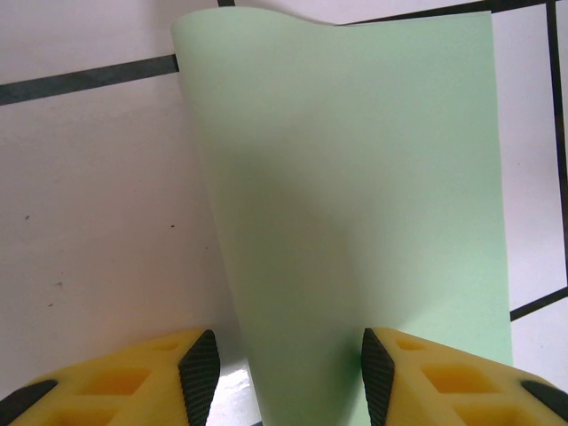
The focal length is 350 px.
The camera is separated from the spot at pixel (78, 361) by 8 cm.
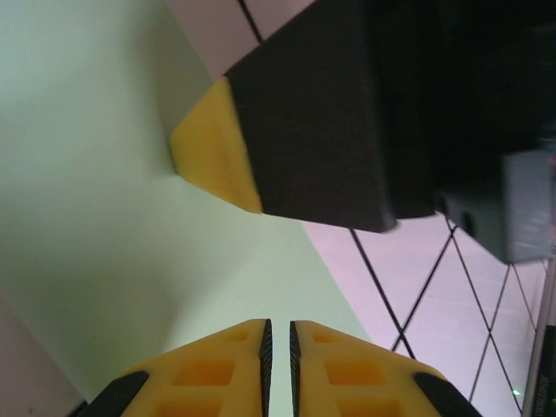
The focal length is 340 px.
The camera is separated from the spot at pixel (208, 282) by 12 cm.
